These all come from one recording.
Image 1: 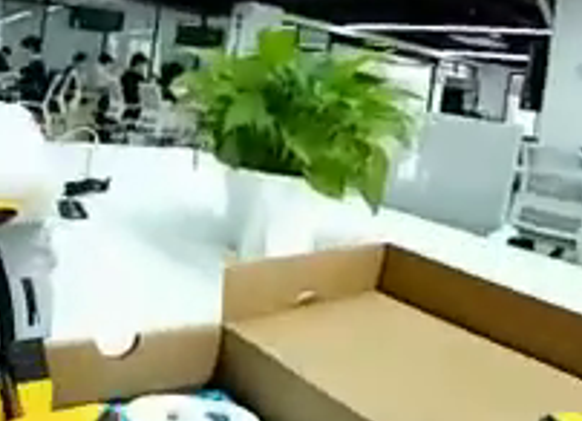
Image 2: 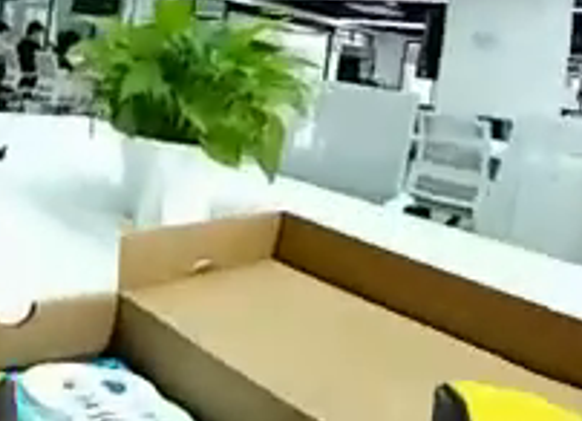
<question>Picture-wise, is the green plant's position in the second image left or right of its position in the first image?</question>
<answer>left</answer>
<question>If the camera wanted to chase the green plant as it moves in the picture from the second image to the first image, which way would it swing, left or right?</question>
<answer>right</answer>
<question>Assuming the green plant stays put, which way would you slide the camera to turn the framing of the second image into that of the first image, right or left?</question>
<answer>left</answer>
